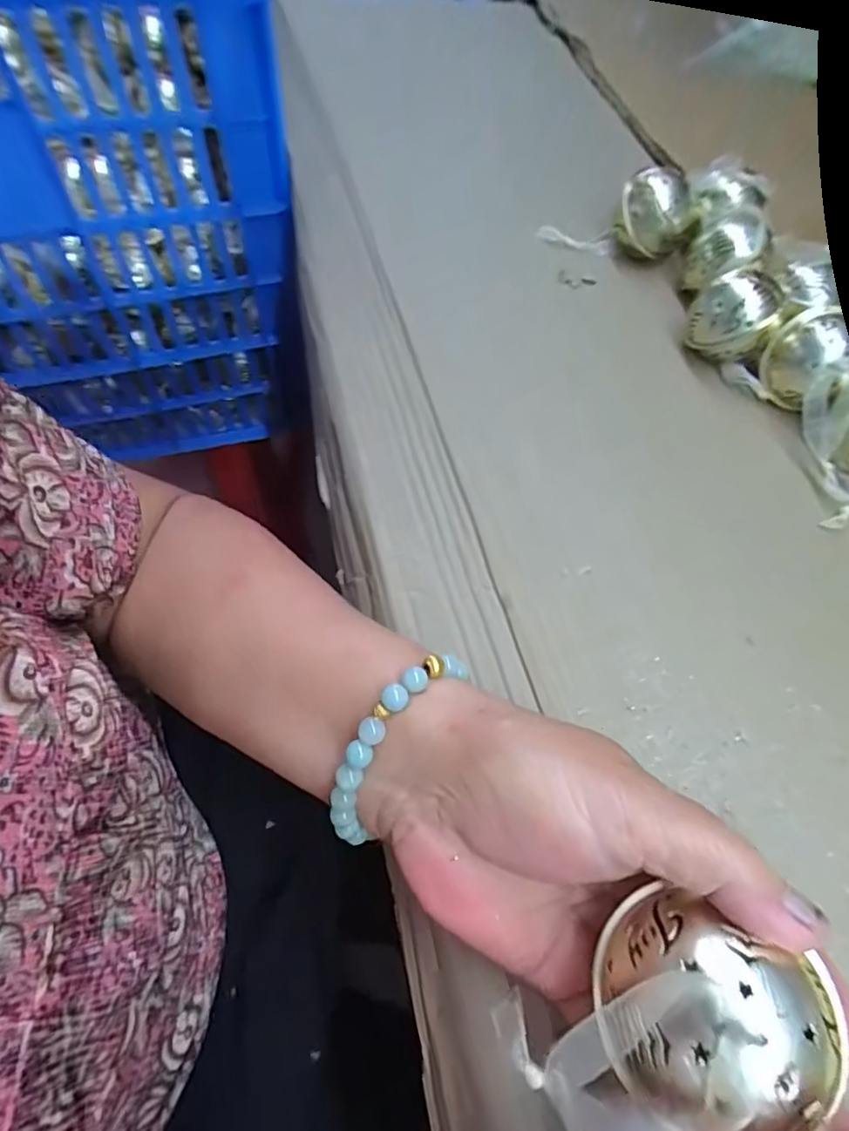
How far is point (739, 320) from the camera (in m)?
0.35
